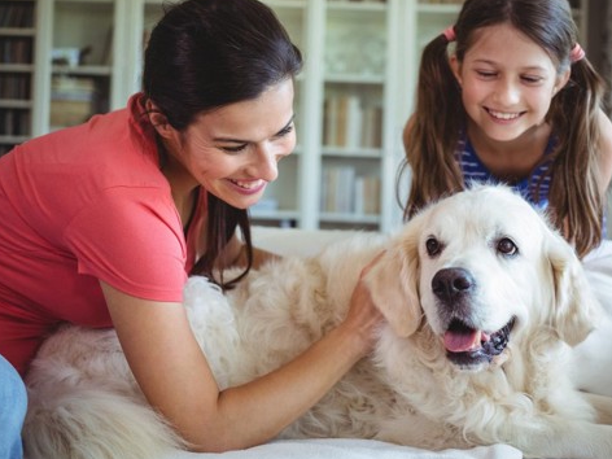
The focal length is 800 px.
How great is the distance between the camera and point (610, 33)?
5.81 metres

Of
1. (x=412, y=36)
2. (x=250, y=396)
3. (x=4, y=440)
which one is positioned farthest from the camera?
(x=412, y=36)

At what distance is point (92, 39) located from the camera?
244 inches

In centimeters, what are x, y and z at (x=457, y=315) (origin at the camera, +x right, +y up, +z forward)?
(29, -17, 154)

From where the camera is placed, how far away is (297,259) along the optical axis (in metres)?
2.07

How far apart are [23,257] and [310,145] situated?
444 cm

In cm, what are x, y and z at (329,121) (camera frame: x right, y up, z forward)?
(18, 82, 602)

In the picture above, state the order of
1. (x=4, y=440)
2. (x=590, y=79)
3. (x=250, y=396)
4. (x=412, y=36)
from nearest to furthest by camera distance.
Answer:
(x=4, y=440)
(x=250, y=396)
(x=590, y=79)
(x=412, y=36)

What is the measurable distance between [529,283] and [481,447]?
35 cm

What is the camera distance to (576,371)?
6.67 ft

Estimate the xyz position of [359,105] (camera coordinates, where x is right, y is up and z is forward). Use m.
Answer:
(0.41, 0.94, 6.03)

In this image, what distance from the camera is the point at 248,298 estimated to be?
1.97 meters

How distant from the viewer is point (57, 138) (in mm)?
1650

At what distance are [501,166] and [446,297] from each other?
1.16m

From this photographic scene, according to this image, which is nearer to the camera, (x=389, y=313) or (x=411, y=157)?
(x=389, y=313)

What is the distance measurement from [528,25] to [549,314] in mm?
936

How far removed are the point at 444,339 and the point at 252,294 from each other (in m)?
0.56

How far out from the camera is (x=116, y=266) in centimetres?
146

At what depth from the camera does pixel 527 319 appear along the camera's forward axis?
5.36ft

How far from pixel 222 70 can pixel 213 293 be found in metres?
0.61

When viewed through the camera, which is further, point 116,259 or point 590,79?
point 590,79

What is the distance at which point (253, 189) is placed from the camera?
5.52 ft

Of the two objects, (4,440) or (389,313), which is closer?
(4,440)
